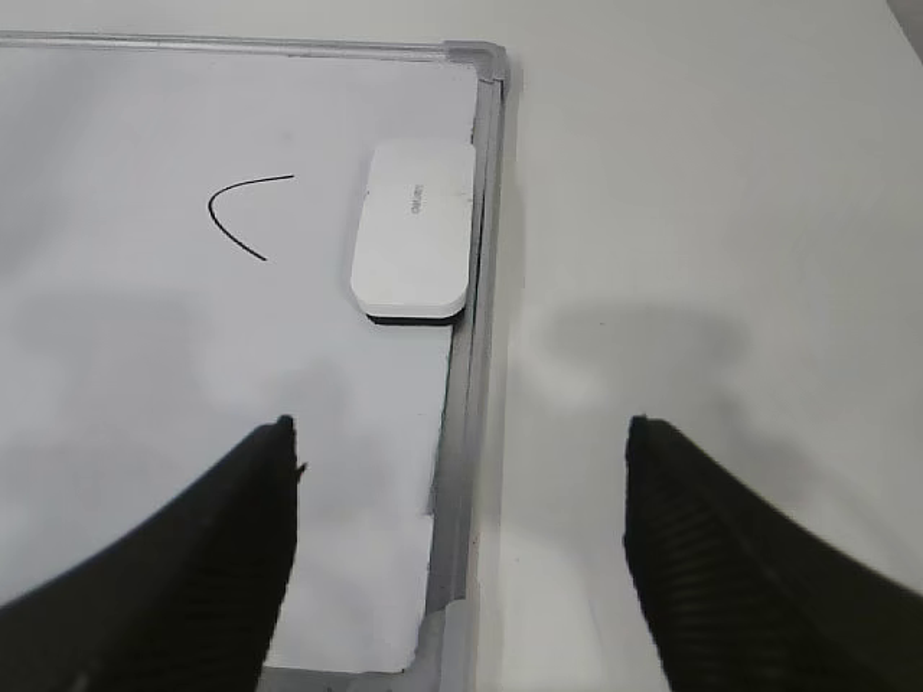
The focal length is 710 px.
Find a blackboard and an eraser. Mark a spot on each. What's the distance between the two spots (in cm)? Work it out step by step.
Blackboard: at (175, 375), depth ≈ 36.4 cm
Eraser: at (416, 247), depth ≈ 39.3 cm
Difference across the image ≈ 13.9 cm
Depth difference = 39.3 - 36.4 = 2.9 cm
Total distance = √(difference across the image² + depth difference²) = √(13.9² + 2.9²) = 14.2 cm
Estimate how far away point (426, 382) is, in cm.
35.8
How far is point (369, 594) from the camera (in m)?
0.30
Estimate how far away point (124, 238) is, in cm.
42.0
